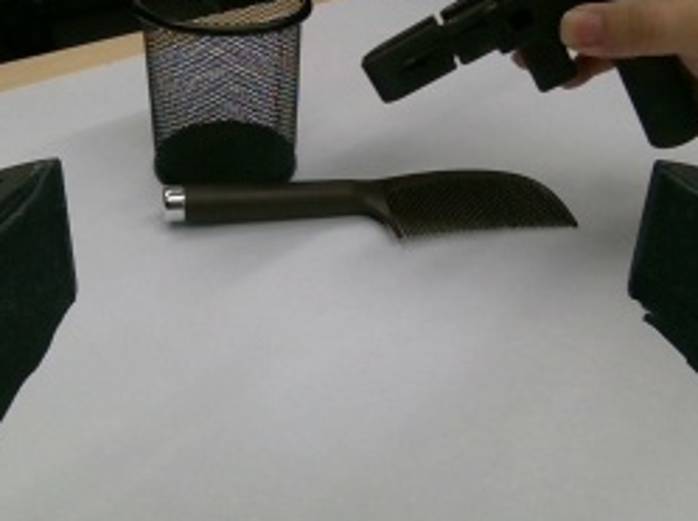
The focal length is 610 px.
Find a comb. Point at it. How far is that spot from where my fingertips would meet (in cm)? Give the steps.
Where the fingertips would meet: pixel (367, 195), depth ≈ 11.2 cm
Comb: pixel (379, 203), depth ≈ 32.2 cm
Ahead = object depth - fingertip depth = 32.2 - 11.2 = 21.0 cm
Right of the fingertips ≈ 2.5 cm
Down from the fingertips ≈ 0.7 cm
Distance = √(ahead² + right² + down²) = √(21.0² + 2.5² + 0.7²) = 21.2 cm
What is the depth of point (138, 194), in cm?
33.3
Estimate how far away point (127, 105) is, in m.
0.420
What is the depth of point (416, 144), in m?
0.397
